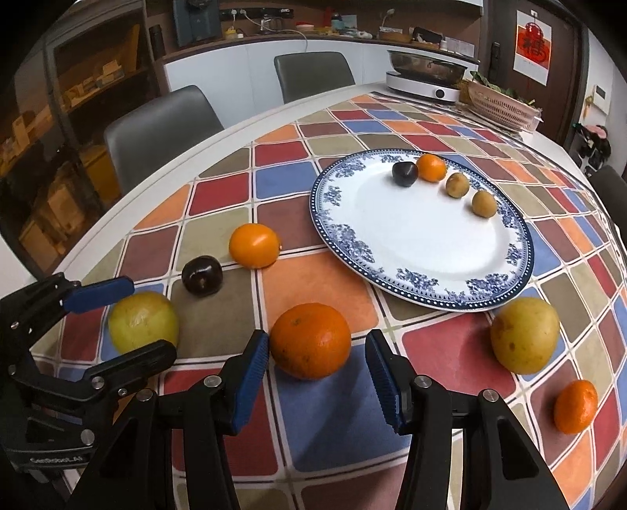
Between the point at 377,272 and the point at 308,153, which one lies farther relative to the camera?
the point at 308,153

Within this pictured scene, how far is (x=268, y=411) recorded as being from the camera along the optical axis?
0.375 ft

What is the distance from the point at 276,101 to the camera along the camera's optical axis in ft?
3.22

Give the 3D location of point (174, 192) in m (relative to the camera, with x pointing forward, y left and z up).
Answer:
(0.255, 0.178, 0.097)

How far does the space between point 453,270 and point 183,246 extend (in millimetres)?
226

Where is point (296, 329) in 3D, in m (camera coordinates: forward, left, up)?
(0.107, 0.009, -0.027)

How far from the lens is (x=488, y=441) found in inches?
1.66

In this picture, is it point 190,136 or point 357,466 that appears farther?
point 190,136

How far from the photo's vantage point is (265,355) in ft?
0.35

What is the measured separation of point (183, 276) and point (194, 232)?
0.242ft

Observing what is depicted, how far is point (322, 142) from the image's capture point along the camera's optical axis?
309 millimetres

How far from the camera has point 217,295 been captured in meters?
0.16

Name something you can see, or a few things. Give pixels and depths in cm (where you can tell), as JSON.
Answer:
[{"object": "yellow apple", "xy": [524, 333]}, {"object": "mandarin", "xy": [575, 406]}, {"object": "small plum", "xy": [405, 174], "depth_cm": 21.6}, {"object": "blue-rimmed plate", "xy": [333, 219], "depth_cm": 18.5}]

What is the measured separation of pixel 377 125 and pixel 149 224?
378 millimetres

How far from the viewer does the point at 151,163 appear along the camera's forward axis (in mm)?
549

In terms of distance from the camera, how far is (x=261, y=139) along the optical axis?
0.33m

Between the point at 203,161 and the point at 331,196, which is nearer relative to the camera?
the point at 331,196

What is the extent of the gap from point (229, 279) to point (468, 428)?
169 millimetres
